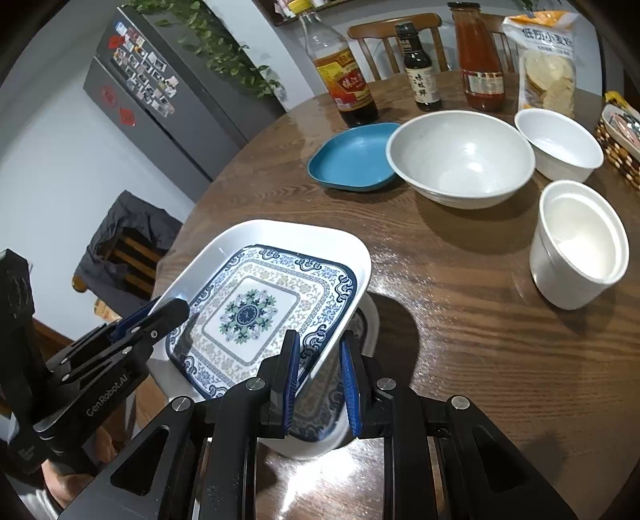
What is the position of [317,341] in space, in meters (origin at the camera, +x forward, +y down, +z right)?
(0.135, 0.038, 0.000)

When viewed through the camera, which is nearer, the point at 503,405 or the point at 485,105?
the point at 503,405

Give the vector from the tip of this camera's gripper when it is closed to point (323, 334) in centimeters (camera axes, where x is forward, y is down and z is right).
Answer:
(0.7, -0.2, 0.2)

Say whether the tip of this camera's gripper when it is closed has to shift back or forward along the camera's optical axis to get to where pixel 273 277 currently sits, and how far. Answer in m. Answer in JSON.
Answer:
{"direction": "forward", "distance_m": 0.042}

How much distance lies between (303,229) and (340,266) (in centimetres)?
3.8

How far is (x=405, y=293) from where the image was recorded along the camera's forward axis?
0.191 meters

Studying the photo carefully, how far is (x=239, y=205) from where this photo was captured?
0.385 metres

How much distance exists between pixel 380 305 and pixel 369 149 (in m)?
0.221

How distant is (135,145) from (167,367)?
6.121 feet

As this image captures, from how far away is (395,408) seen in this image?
0.215ft

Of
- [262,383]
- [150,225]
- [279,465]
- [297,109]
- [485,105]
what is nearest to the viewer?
[262,383]

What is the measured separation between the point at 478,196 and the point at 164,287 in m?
0.463

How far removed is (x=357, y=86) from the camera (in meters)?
0.288

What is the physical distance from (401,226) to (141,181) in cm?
188.0

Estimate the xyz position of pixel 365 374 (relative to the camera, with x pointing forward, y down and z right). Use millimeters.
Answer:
(84, 37, 18)

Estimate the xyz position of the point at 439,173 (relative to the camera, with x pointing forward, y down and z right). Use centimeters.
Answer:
(22.0, -10.5, 12.8)

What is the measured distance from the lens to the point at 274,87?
107.6 cm

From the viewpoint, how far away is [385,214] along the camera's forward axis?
0.240 m

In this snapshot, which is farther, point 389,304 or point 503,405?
point 389,304

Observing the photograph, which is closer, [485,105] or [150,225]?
[485,105]

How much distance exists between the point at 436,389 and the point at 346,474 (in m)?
0.091

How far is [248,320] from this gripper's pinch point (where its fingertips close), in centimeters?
5.5

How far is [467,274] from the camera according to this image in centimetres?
17.2

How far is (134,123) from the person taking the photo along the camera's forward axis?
99.1cm

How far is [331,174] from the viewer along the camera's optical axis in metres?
0.303

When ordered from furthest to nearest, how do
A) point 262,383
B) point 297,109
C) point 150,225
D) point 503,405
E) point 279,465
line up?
point 150,225, point 297,109, point 279,465, point 503,405, point 262,383

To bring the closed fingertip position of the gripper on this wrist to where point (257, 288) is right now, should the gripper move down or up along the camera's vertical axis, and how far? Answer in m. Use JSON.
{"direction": "up", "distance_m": 0.026}
